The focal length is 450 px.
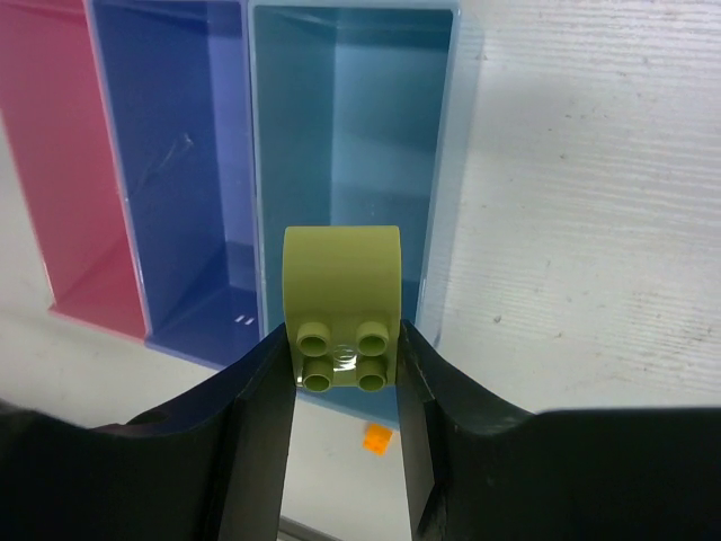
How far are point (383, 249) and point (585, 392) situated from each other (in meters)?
0.18

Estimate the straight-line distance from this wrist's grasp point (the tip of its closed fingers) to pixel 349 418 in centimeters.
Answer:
18.2

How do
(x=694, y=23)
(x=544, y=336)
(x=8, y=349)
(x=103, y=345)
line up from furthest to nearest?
(x=8, y=349), (x=103, y=345), (x=544, y=336), (x=694, y=23)

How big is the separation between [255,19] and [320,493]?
0.33 meters

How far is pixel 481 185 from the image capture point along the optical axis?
0.715 feet

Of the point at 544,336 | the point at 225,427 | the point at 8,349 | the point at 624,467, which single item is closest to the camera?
the point at 624,467

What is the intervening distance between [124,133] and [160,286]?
0.267 feet

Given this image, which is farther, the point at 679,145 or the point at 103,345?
the point at 103,345

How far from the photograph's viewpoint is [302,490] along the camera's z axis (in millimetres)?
363

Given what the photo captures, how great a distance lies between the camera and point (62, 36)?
0.772ft

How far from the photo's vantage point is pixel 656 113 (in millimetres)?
181

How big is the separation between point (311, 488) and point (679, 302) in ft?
0.96

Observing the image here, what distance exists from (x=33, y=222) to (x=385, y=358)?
225 millimetres

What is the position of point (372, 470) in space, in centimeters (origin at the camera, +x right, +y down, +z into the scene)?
(0.7, 14.4, 32.4)

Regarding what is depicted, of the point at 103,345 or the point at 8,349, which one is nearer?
the point at 103,345

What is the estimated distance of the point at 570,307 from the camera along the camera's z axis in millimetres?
226

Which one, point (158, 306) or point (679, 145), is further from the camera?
point (158, 306)

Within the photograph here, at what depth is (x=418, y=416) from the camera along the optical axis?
0.08 m

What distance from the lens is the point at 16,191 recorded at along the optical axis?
1.136 ft

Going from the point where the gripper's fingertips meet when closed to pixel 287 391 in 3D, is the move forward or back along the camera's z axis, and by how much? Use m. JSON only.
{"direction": "back", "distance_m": 0.028}

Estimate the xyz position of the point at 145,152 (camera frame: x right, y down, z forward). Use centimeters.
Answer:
(-10.5, -5.9, 21.4)

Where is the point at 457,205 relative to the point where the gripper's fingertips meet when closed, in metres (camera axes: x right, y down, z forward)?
(0.053, -0.053, 0.075)

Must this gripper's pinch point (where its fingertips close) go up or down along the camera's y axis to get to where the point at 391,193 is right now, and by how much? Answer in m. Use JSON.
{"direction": "up", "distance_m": 0.061}

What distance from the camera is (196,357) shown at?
0.23m

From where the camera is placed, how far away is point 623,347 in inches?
8.81

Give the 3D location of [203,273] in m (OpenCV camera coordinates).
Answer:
(-0.098, 0.000, 0.273)

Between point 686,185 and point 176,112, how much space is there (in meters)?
0.24
